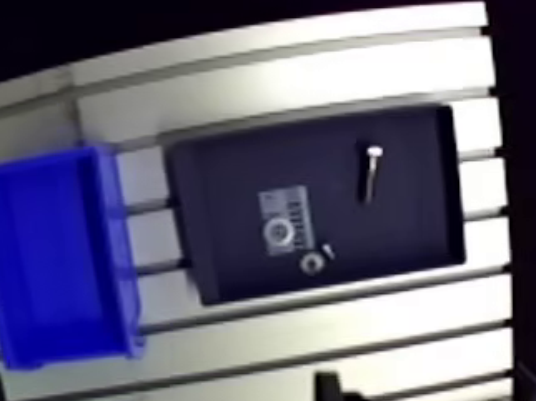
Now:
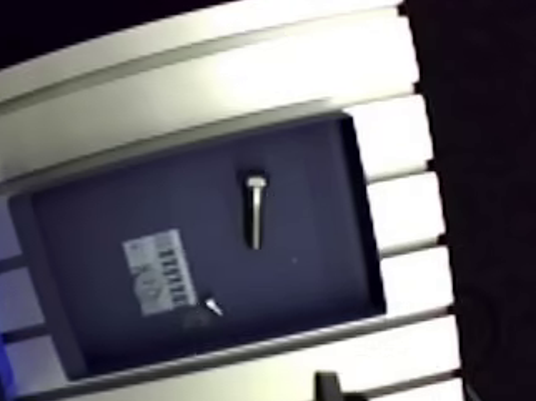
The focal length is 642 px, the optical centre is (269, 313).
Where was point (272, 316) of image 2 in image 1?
[373, 263]
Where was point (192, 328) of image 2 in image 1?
[308, 268]
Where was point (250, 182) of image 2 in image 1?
[369, 151]
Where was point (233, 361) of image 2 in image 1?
[335, 301]
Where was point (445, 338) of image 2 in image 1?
[500, 292]
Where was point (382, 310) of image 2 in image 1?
[461, 260]
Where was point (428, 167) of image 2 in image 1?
[496, 153]
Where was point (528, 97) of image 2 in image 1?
out of view
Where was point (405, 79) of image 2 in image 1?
[483, 84]
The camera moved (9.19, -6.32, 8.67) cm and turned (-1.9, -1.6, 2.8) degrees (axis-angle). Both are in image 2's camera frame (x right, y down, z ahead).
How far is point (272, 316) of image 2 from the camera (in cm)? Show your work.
Same point in image 1: (373, 263)
Lens distortion: small
With the camera's turn undone = (373, 263) rotated by (1.9, 1.6, -2.8) degrees = (389, 236)
Parallax in x = 389 - 272 = 117 px
Pixels from centre = 389 - 269 = 120 px
Depth = (focal length · move right - pixels from centre · move ahead) / parallax = (642 · 9.19 - 120 · 8.67) / 117 = (5899.98 - 1040.4) / 117 = 4859.58 / 117 = 41.5 cm
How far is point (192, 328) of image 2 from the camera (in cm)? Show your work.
Same point in image 1: (308, 268)
Lens distortion: small
With the camera's turn undone = (308, 268) rotated by (1.9, 1.6, -2.8) degrees = (323, 244)
Parallax in x = 323 - 192 = 131 px
Pixels from centre = 323 - 269 = 54 px
Depth = (focal length · move right - pixels from centre · move ahead) / parallax = (642 · 9.19 - 54 · 8.67) / 131 = (5899.98 - 468.18) / 131 = 5431.8 / 131 = 41.5 cm
